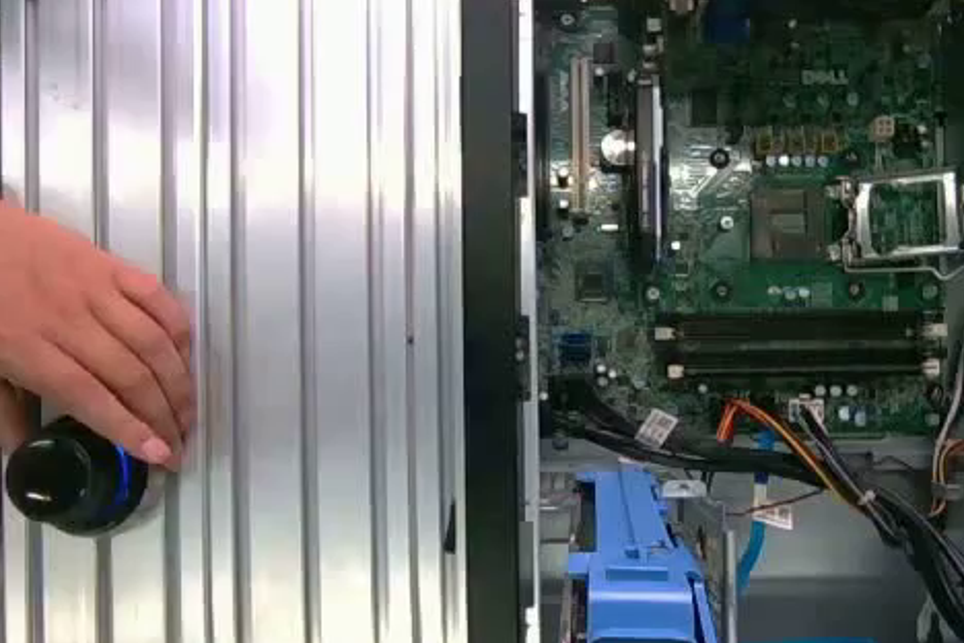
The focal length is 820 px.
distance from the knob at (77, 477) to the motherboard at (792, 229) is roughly 0.402 m
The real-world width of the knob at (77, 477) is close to 0.066 m.
